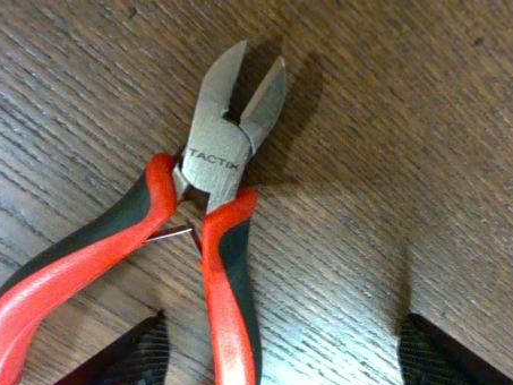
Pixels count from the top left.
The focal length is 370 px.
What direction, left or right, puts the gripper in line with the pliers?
left
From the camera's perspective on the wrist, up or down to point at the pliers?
up
